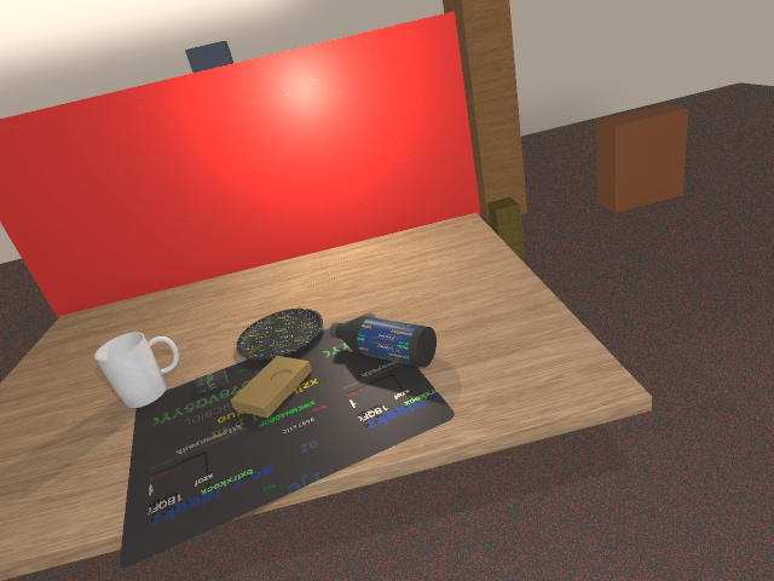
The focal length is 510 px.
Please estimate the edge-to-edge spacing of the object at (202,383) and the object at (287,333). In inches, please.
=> 1.8 inches
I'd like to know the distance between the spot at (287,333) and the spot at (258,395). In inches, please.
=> 8.5 inches
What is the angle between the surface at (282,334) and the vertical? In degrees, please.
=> 90 deg
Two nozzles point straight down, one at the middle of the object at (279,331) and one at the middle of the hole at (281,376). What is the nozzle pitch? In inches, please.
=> 6.7 inches
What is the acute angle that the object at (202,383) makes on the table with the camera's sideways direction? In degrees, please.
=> 17 deg
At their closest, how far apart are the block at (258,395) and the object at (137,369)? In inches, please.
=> 7.1 inches
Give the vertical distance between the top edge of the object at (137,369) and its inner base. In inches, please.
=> 4.1 inches
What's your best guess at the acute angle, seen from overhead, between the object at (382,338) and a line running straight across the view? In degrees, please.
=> 33 deg
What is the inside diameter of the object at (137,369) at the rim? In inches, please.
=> 3.2 inches
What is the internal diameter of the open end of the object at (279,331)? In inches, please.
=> 6.7 inches
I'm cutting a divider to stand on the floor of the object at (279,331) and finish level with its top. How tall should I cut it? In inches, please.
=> 0.4 inches
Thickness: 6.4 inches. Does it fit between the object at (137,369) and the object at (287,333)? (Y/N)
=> N
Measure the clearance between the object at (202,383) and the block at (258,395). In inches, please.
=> 2.6 inches
